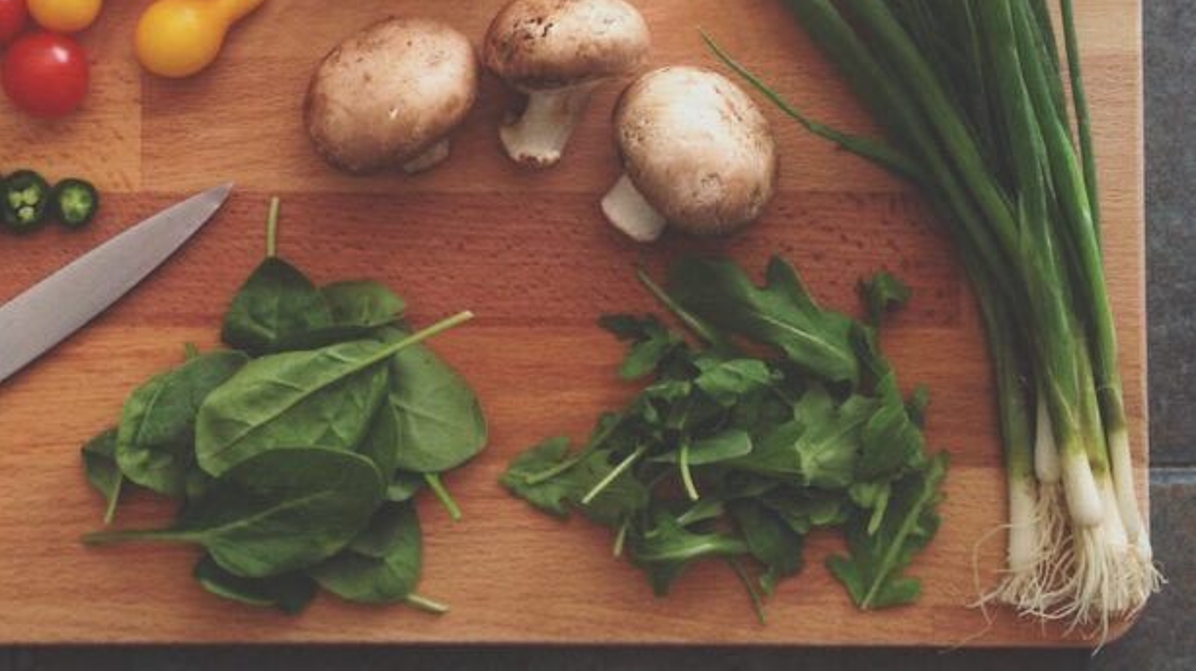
Along the camera's viewing axis, the brown mushroom seen at (x=558, y=61) is 60.0 centimetres out.
The mushroom cap seen at (x=391, y=92) is at a depth of 60.4 centimetres.
The depth of the spot at (x=939, y=145) is 62.6 centimetres.
The distance from the camera to the spot at (x=426, y=412) is 62.4 centimetres.
